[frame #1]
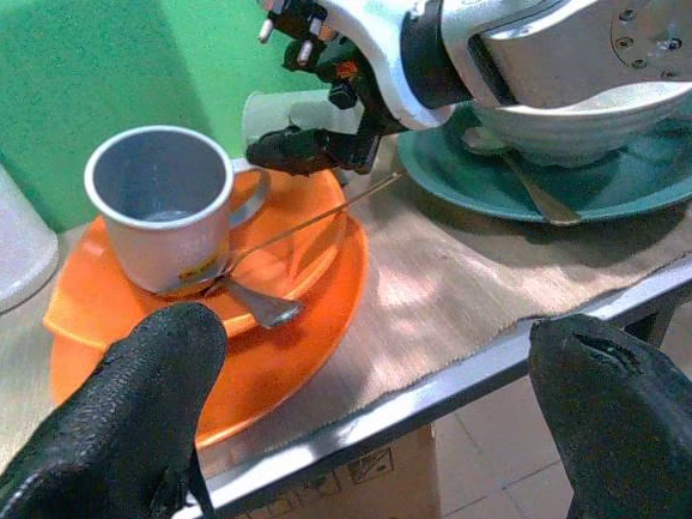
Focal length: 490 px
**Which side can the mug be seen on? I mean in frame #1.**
left

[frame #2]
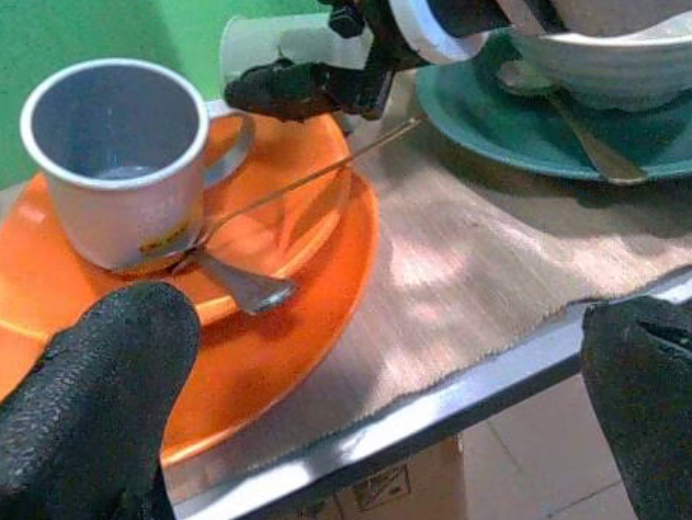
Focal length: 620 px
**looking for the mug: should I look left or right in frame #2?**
left

